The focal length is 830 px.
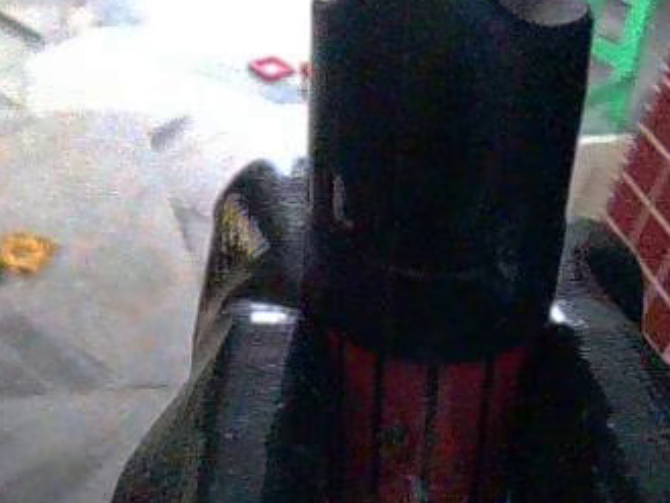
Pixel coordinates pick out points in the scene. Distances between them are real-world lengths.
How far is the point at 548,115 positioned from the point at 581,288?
2.3 centimetres

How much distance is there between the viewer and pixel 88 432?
2.918ft

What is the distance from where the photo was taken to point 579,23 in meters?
0.062

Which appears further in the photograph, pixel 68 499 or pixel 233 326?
pixel 68 499

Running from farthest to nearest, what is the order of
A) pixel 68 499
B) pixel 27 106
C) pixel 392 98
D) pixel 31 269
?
pixel 27 106 → pixel 31 269 → pixel 68 499 → pixel 392 98

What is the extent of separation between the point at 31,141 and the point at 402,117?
1234 millimetres

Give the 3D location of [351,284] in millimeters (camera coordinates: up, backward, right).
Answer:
(-3, -73, 1)

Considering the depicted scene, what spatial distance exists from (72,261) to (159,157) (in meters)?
0.239

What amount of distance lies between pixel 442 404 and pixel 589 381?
0.014 meters

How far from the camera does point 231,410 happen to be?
67 millimetres

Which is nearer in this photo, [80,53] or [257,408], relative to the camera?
[257,408]

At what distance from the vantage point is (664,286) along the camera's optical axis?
668mm

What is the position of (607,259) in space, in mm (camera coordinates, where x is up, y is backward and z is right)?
(-1, -87, 29)

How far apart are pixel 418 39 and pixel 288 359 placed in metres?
0.030

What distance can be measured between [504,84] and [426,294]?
0.019 m

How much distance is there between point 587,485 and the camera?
0.064 metres

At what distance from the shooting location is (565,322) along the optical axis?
0.250 feet

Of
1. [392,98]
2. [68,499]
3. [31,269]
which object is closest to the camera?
[392,98]

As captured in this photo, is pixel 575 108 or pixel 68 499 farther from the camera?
pixel 68 499

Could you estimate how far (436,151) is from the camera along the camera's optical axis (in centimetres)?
6.4

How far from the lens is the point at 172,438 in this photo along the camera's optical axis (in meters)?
0.067

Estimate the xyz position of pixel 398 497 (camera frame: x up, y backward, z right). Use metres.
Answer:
(-0.026, -0.086, 0.007)

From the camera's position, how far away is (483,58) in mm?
61
